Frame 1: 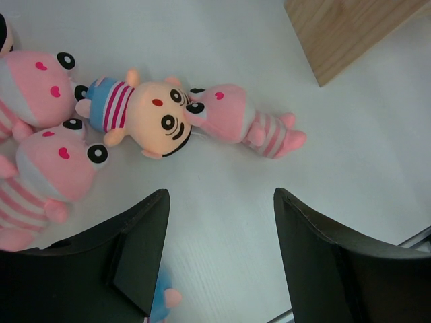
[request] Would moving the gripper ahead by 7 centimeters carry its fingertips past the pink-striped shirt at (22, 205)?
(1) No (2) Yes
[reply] 1
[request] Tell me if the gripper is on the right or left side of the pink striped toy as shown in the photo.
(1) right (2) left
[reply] 1
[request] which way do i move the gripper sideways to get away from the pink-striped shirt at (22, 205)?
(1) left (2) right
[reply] 2
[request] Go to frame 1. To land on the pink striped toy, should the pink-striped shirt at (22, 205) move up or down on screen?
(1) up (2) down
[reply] 1
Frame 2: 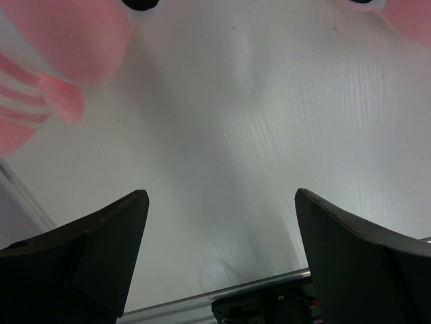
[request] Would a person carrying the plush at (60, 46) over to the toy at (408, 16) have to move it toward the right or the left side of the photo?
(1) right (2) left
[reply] 1
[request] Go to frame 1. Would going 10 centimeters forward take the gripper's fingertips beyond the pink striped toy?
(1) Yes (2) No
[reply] 2
